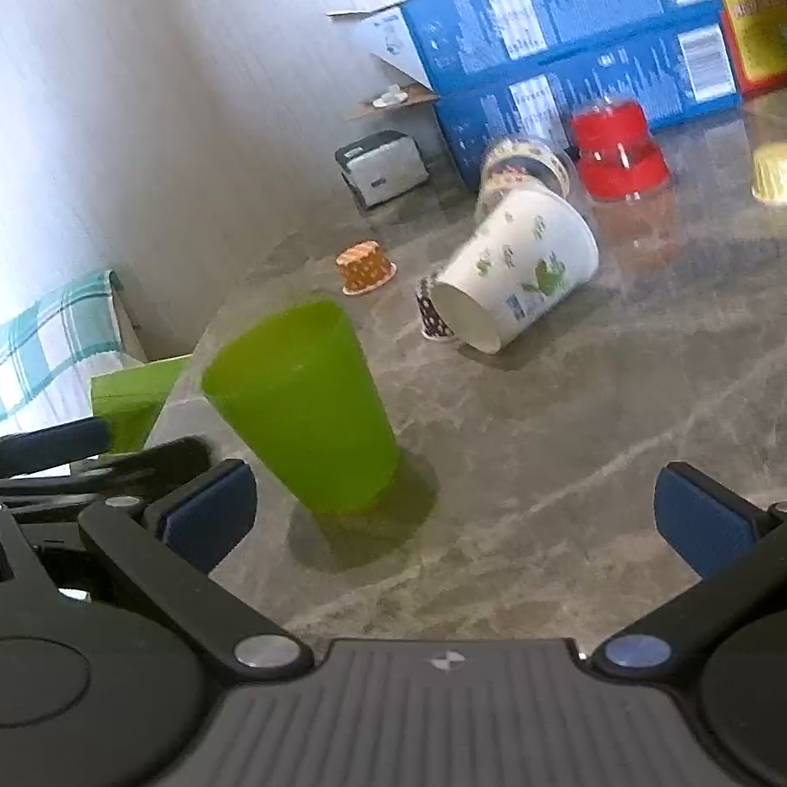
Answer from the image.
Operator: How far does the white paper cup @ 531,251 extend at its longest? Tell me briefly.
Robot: Maybe 99 mm.
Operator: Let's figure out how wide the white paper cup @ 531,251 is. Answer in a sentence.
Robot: It's about 62 mm across.
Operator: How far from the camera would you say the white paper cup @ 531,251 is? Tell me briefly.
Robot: 348 mm from the camera.
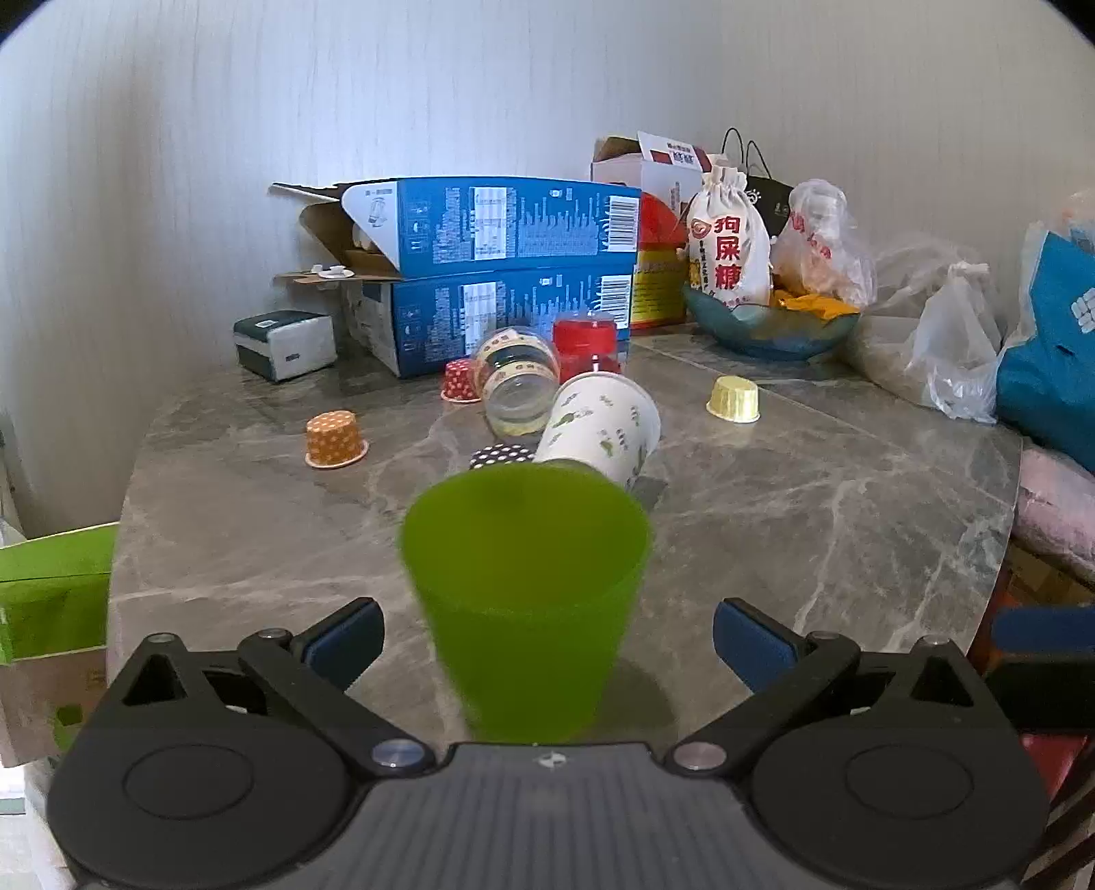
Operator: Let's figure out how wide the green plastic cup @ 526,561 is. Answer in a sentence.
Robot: It's about 66 mm across.
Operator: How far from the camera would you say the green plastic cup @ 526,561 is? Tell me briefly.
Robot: 171 mm from the camera.
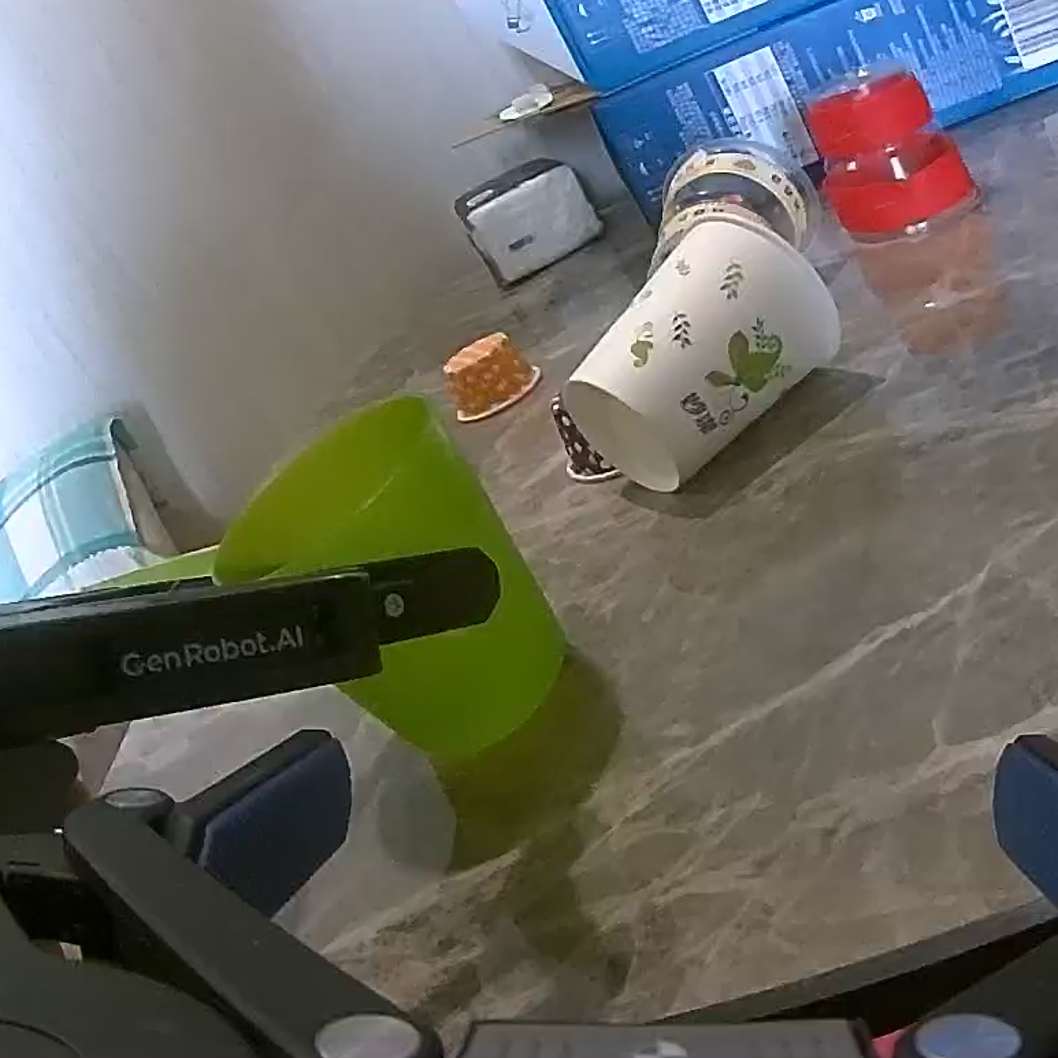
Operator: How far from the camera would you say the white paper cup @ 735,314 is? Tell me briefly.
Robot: 340 mm from the camera.
